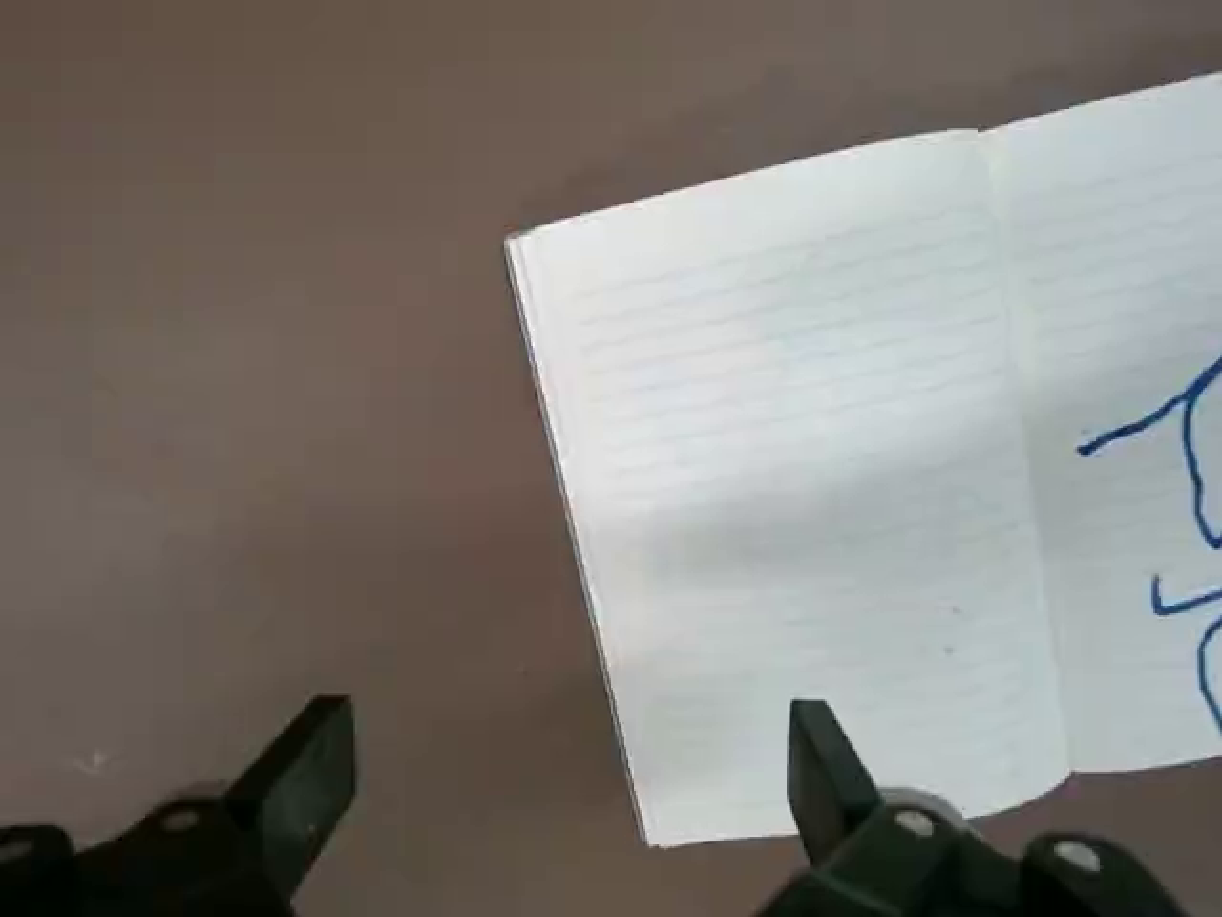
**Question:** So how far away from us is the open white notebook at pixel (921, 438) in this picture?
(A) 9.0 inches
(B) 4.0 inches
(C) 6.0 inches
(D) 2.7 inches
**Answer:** (A)

